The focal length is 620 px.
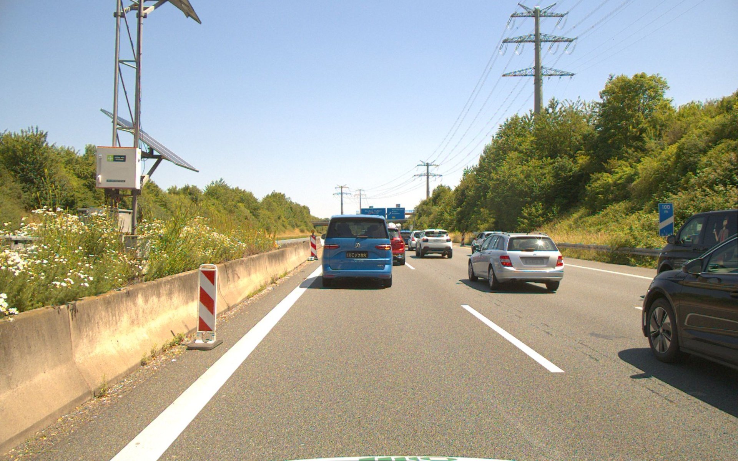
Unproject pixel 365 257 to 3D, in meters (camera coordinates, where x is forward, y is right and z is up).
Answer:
(16.00, -0.25, -0.75)

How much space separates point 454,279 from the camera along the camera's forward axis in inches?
751

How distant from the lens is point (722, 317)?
6.24 meters

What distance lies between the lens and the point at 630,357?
750 centimetres

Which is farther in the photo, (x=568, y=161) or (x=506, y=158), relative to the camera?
(x=506, y=158)

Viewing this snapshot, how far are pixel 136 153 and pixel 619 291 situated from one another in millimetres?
12008

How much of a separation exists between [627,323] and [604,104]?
47.3 meters

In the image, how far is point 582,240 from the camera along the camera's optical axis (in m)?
37.1

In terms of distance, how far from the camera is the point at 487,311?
11803 millimetres

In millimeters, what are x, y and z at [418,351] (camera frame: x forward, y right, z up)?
(7821, 544, -1501)

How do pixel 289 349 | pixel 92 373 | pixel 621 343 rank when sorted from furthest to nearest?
pixel 621 343, pixel 289 349, pixel 92 373

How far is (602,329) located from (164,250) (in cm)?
696

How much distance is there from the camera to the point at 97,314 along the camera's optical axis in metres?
5.99

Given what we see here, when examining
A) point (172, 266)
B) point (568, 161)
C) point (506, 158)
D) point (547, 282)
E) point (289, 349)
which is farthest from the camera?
point (506, 158)

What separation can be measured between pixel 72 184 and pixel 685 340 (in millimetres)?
62993

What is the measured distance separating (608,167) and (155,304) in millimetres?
47762

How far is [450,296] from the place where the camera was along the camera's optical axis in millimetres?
14546

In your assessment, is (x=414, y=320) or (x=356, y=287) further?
(x=356, y=287)

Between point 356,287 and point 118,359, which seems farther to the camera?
point 356,287

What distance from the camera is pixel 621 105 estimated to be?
53.9m

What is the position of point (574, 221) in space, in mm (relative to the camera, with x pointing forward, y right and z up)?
(48439, 15572, 383)

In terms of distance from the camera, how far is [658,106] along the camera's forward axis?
50.6 metres

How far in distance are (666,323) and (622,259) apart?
24166mm
